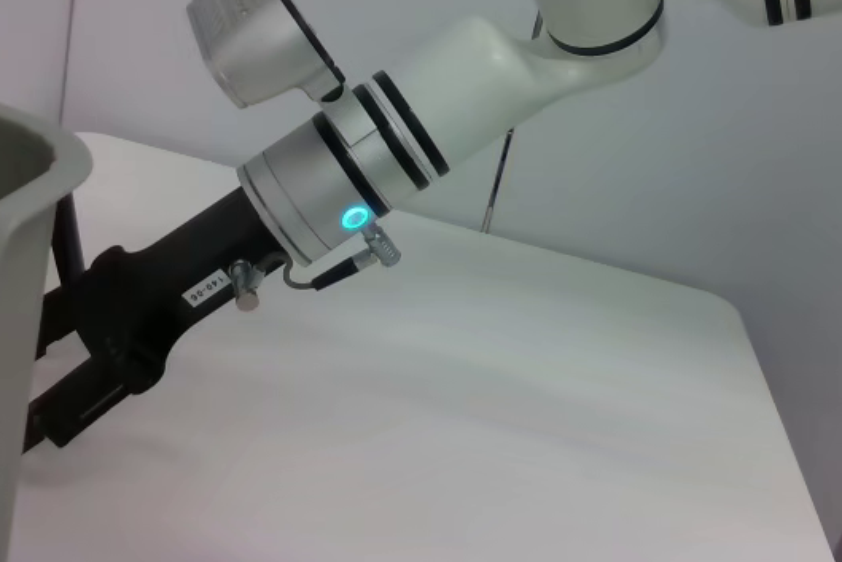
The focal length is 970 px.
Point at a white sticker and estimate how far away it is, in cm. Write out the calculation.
Position in the image: (214, 282)
Opposite edges: (186, 300), (226, 276)
Size in pixels = sqrt((226 - 186)^2 + (300 - 276)^2) = 47 px
Real size: about 1.9 cm
Distance from the camera = focal length * real size / size in pixels = 970 * 1.9 / 47 = 39.2 cm
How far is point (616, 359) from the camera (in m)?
0.657
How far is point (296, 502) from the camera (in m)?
0.445
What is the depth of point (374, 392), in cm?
54.7
